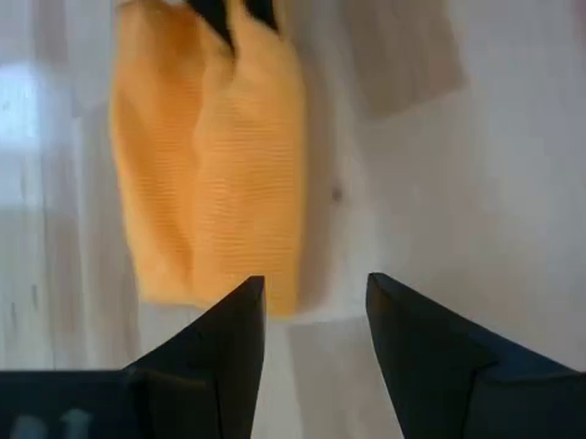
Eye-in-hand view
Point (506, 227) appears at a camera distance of 12.8 centimetres.
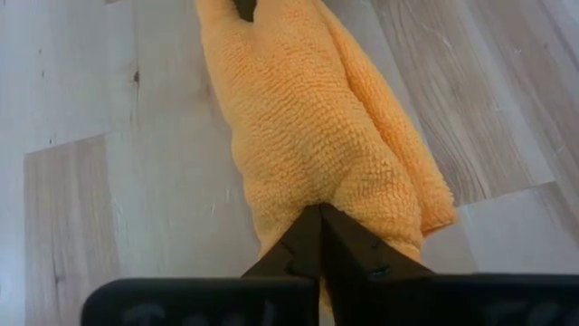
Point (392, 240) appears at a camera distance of 9.1 centimetres.
